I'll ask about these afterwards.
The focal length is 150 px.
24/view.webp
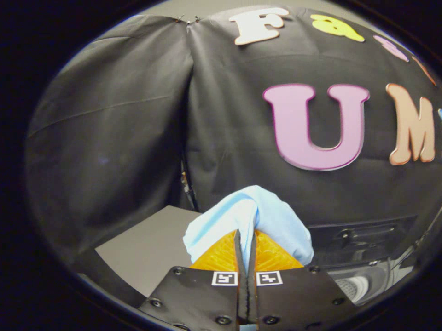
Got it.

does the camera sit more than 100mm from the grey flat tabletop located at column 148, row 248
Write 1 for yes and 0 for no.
1
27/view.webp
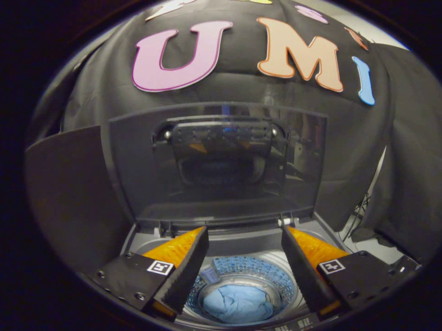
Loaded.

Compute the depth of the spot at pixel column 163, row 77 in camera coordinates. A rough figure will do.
Somewhere near 323mm.
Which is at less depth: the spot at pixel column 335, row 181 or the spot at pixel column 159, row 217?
The spot at pixel column 159, row 217, I think.
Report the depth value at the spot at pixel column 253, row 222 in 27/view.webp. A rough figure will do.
Somewhere near 236mm.
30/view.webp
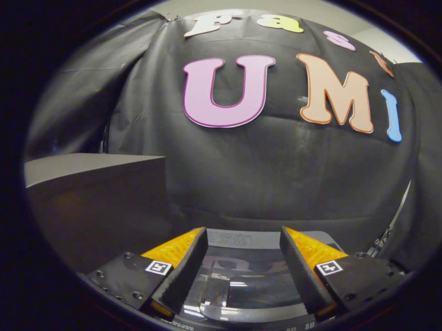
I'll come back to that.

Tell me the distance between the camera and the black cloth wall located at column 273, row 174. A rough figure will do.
Roughly 420mm.
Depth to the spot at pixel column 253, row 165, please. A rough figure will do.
I'd say 425mm.
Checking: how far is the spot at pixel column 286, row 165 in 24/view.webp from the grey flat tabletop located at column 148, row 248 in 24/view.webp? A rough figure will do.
I get 413mm.
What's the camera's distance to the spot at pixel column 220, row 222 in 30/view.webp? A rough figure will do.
Depth: 489mm.
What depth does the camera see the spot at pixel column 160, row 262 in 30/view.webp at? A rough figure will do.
It's 69mm away.
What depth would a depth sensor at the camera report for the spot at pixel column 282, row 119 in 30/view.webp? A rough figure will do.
The spot at pixel column 282, row 119 in 30/view.webp sits about 379mm away.
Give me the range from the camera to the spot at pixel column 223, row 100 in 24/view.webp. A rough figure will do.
I'd say 339mm.
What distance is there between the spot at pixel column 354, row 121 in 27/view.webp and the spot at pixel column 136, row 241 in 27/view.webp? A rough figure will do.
Just about 765mm.
